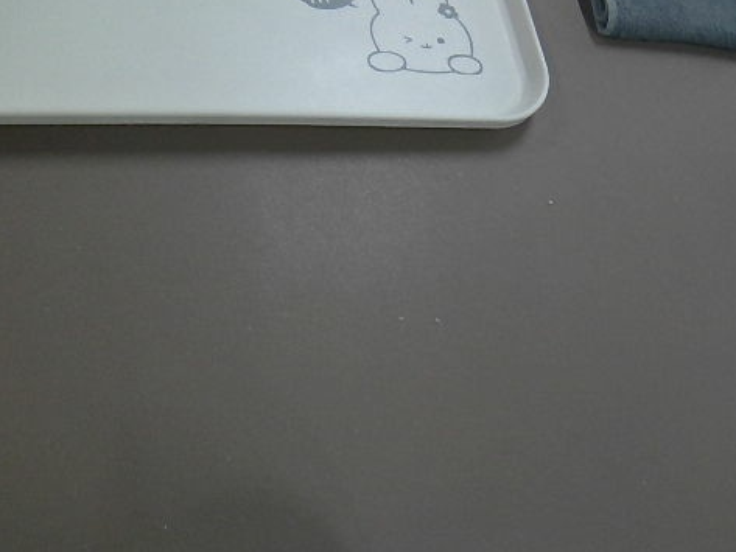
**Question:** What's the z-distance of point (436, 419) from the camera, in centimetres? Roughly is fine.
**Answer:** Roughly 28cm from the viewpoint.

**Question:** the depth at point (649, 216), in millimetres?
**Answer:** Close to 354mm.

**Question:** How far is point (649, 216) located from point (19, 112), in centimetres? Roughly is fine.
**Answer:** Approximately 28cm.

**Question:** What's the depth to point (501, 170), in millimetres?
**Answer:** Point (501, 170) sits about 342mm away.

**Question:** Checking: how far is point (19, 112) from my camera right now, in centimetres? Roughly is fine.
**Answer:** 28cm.

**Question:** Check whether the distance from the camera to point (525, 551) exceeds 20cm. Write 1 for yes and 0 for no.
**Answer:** 1

